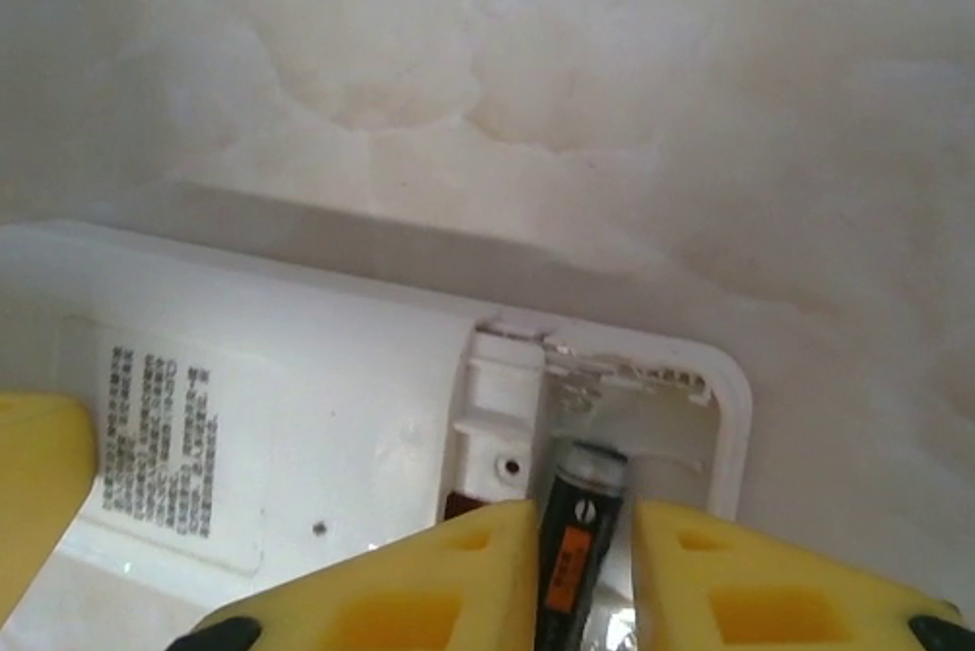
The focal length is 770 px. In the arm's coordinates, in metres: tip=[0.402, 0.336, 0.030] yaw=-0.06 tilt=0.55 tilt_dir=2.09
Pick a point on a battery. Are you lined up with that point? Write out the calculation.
Battery: pixel (577, 552)
Going straight down, the gripper lands at: (596, 526)
Offset right in the image ≈ -0.003 m
Offset up in the image ≈ -0.003 m
Image right, in the arm's axes = (cos(yaw), sin(yaw)) = (cos(-0.06), sin(-0.06)) = (0.998, -0.060)
Image up, in the arm's axes = (-sin(yaw), cos(yaw)) = (0.060, 0.998)
Move = offset right · image right + offset up · image up = -0.003 · (0.998, -0.060) + (-0.003) · (0.060, 0.998) = (-0.003, -0.003) m
Goal = tip + move = (0.402, 0.336) + (-0.003, -0.003) = (0.399, 0.333) m
Distance to move = √((-0.003)² + (-0.003)²) = 0.004 m
Lined up (within 0.02 m)? 0.004 < 0.02, so yes
